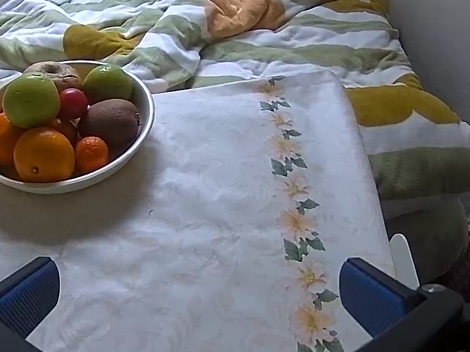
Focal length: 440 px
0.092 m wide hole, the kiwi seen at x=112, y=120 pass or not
Yes
